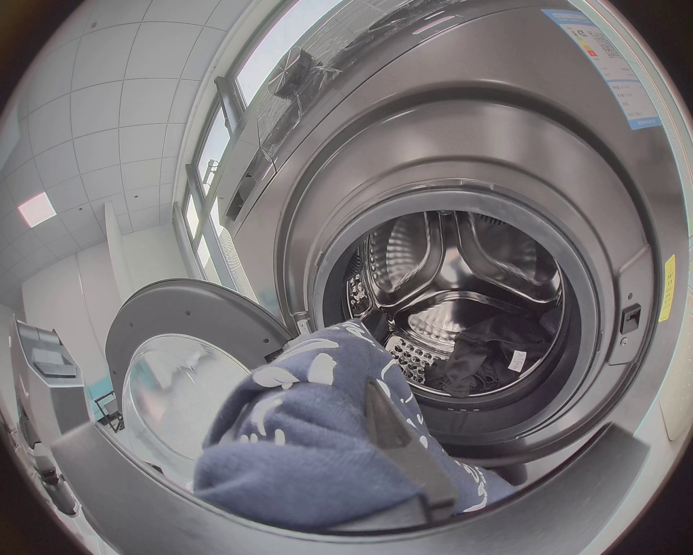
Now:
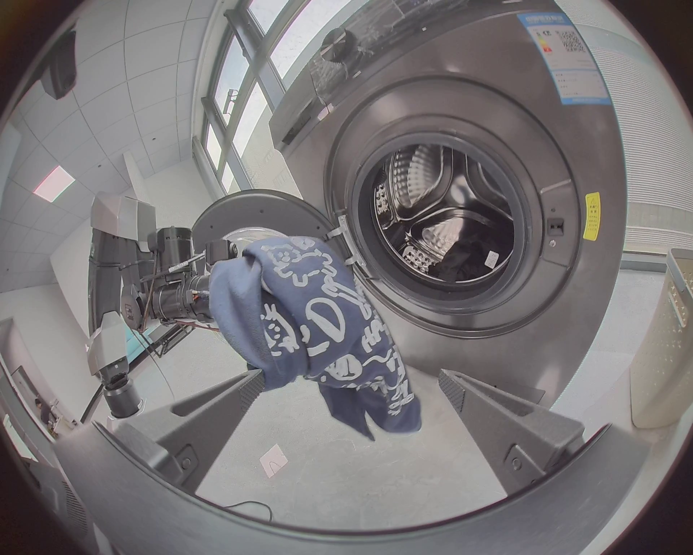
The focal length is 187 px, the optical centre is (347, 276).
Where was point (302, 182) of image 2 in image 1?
[251, 272]
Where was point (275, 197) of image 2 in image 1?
[209, 295]
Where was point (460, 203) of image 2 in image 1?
[453, 281]
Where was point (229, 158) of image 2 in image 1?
[205, 230]
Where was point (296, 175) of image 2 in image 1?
[244, 262]
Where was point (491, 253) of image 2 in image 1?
[516, 353]
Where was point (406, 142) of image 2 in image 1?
[397, 209]
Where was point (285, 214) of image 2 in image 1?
[220, 319]
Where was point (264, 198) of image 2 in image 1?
[193, 295]
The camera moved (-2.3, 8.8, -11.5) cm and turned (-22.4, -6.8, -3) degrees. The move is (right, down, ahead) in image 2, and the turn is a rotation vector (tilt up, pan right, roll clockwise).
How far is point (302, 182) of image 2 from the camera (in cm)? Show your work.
Same point in image 1: (251, 272)
Lens distortion: too large to triangulate
Depth by eye ~ 42.5 cm
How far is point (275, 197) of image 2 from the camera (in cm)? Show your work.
Same point in image 1: (209, 295)
Lens distortion: too large to triangulate
Depth by eye ~ 36.2 cm
